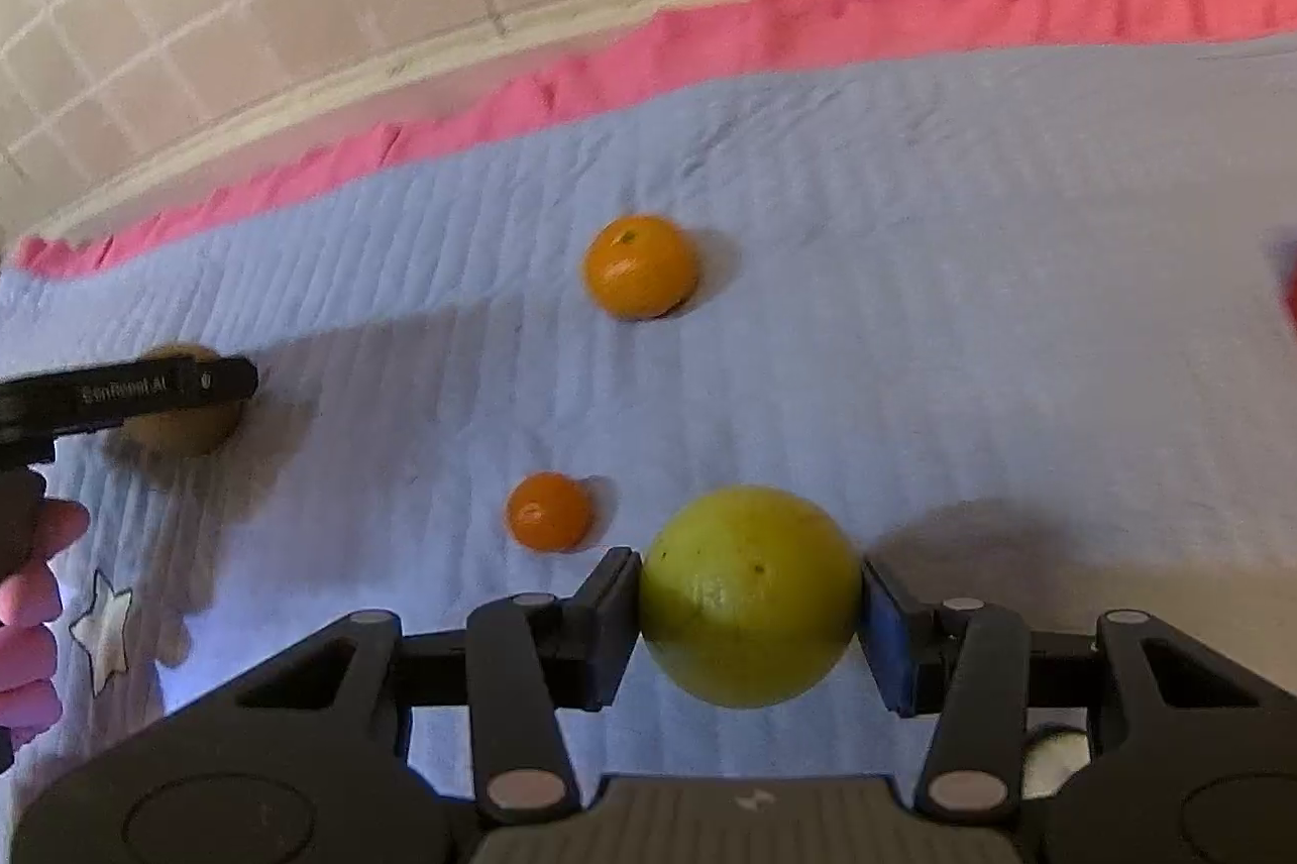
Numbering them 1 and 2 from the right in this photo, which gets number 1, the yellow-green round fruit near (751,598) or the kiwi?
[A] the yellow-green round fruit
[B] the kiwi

A

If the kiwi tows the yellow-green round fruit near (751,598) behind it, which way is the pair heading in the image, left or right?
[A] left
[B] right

A

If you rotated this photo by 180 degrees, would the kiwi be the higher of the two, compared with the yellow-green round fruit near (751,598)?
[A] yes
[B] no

B

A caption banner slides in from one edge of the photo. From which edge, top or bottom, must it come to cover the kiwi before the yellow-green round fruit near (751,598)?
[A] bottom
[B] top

B

